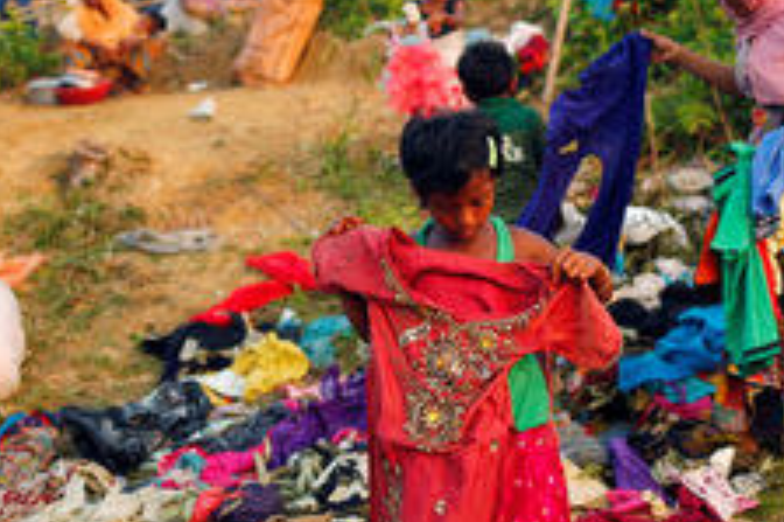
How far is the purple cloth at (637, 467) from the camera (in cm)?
417.6
